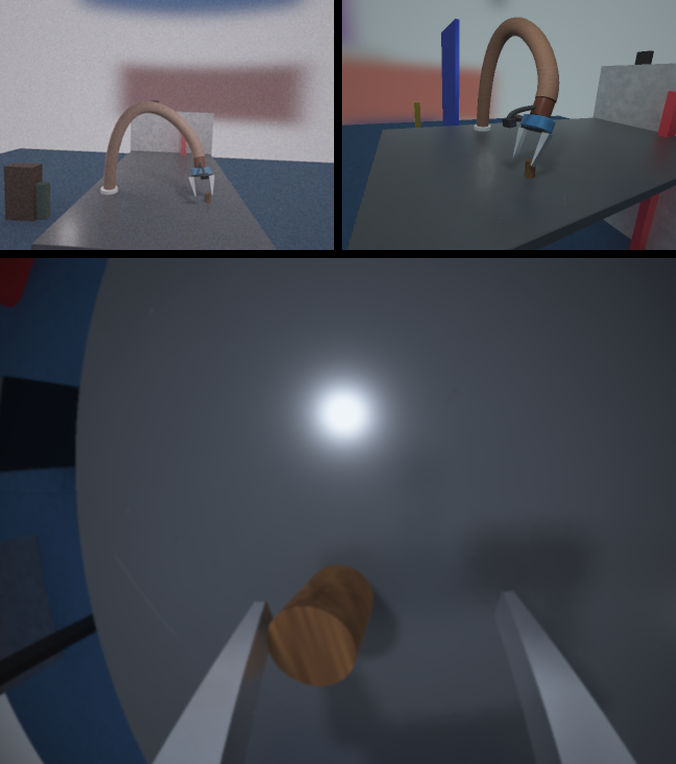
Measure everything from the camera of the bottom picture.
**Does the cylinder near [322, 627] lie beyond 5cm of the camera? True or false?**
true

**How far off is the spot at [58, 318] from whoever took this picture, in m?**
approx. 1.229m

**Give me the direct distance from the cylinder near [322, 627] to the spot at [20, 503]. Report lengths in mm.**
approx. 2424mm

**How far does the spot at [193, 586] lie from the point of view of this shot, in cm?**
approx. 16.5cm

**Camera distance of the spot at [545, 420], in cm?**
approx. 11.7cm

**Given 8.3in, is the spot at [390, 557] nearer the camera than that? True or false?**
true

